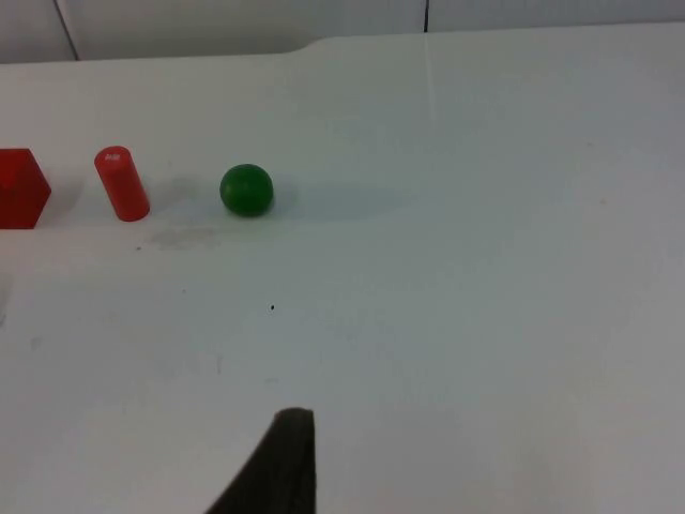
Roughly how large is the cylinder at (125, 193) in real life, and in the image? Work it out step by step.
Physical size ≈ 6.4 cm
Endpoints: (108, 147), (136, 220)
Size in pixels = √((136 - 108)² + (220 - 147)²) = 78 px
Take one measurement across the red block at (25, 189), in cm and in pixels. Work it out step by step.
Physical size ≈ 6.5 cm
Endpoints: (25, 149), (25, 228)
Size in pixels = 228 - 149 = 79 px
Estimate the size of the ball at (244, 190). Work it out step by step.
Physical size ≈ 4.2 cm
Endpoints: (219, 190), (272, 190)
Size in pixels = 272 - 219 = 53 px
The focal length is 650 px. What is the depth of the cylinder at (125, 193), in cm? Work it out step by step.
Distance from the camera = focal length · physical size / size in pixels = 650 · 6.4 / 78 = 53.3 cm
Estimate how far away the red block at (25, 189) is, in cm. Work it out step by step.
Distance from the camera = focal length · physical size / size in pixels = 650 · 6.5 / 79 = 53.5 cm
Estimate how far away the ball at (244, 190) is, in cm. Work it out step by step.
Distance from the camera = focal length · physical size / size in pixels = 650 · 4.2 / 53 = 51.5 cm
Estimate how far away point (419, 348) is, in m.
0.460
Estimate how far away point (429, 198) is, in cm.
55.9
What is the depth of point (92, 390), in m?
0.450
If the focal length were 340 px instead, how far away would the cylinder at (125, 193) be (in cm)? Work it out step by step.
Distance from the camera = focal length · physical size / size in pixels = 340 · 6.4 / 78 = 27.9 cm
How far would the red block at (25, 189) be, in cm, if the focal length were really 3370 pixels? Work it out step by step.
Distance from the camera = focal length · physical size / size in pixels = 3370 · 6.5 / 79 = 277.3 cm
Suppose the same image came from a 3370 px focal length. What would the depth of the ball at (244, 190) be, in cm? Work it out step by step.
Distance from the camera = focal length · physical size / size in pixels = 3370 · 4.2 / 53 = 267.1 cm
